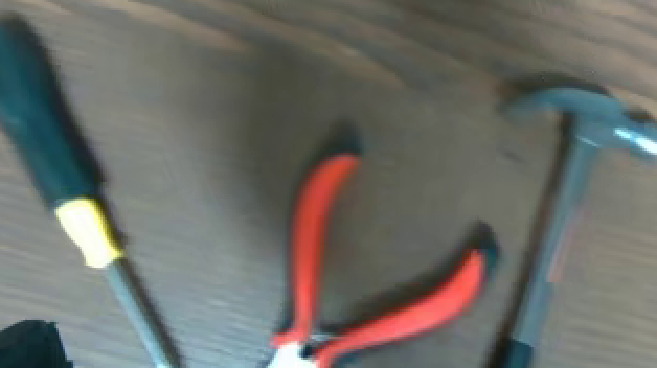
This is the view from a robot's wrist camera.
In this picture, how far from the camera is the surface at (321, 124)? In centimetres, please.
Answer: 27.1 cm
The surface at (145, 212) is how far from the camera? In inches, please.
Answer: 10.5 in
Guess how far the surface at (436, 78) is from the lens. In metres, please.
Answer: 0.274 m
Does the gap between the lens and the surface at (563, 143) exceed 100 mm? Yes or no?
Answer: yes
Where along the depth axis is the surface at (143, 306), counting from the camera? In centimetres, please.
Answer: 26.1 cm
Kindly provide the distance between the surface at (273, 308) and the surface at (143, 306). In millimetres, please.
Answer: 47 mm
